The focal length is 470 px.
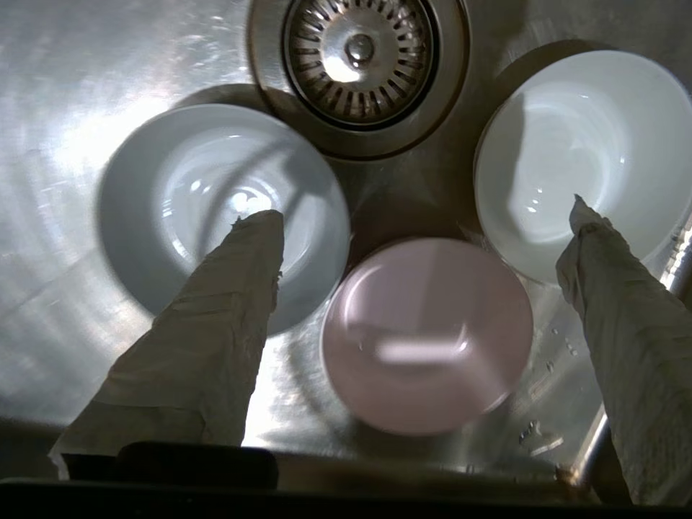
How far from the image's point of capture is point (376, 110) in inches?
10.49

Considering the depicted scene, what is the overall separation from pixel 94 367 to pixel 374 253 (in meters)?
0.198

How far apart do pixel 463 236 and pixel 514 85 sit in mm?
94

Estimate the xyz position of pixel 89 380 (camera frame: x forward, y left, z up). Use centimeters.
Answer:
(31.6, 16.8, -8.0)

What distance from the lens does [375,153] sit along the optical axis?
27.5 cm

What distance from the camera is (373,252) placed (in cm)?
28.8

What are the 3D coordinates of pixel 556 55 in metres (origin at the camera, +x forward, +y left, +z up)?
(0.259, -0.122, 0.118)

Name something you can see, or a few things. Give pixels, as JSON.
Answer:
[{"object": "round drain strainer", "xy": [359, 60]}]

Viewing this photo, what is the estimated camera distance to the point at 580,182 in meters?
0.287

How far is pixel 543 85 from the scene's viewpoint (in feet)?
0.848

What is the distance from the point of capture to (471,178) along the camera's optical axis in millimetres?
282

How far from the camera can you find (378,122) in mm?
269

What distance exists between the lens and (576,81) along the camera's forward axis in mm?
257
